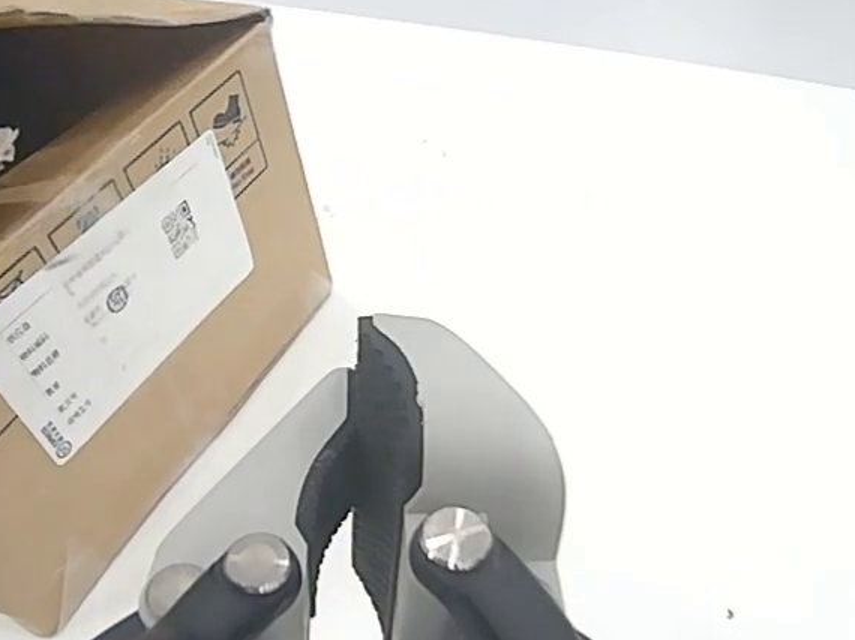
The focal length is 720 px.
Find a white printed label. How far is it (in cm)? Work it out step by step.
Location: (83, 333)
Endpoints: (9, 402), (238, 213)
Span in the image = √((238 - 9)² + (402 - 213)²) = 297 px
Real span ≈ 11.8 cm
Distance from the camera = focal length × real span / span in the image = 720 × 11.8 / 297 = 28.6 cm
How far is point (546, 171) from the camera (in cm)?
46.0
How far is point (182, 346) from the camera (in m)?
0.31
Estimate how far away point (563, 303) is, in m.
0.39
